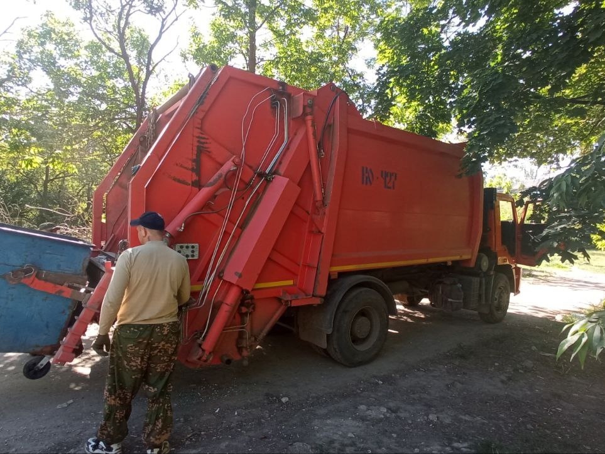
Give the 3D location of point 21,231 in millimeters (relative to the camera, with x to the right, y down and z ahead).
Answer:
(-2323, 39, 3063)

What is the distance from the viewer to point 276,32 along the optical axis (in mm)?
10428

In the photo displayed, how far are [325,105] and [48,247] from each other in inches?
113

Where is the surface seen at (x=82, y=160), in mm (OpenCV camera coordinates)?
(-6317, -1924, 10641)

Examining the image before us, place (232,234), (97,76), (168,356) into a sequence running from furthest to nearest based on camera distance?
1. (97,76)
2. (232,234)
3. (168,356)

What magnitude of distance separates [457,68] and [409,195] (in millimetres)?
2116

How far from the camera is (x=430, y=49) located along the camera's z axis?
5.62 m

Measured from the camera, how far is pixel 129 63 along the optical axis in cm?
930

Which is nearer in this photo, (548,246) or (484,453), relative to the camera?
(484,453)

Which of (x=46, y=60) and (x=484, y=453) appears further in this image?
(x=46, y=60)

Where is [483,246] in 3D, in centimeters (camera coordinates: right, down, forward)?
(310, 33, 636)

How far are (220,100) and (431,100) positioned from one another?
12.9ft

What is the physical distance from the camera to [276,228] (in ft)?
11.4

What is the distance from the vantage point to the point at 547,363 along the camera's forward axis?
4.52 meters

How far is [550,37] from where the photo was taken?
432cm

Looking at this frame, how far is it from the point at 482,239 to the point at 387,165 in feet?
9.57

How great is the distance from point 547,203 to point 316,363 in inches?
123

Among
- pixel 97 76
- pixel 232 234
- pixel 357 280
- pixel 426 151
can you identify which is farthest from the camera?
pixel 97 76

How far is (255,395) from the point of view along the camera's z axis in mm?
3499

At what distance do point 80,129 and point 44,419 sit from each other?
884cm

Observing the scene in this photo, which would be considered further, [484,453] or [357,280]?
[357,280]

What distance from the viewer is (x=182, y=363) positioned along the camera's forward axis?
10.6 feet

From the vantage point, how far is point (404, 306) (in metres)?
7.60
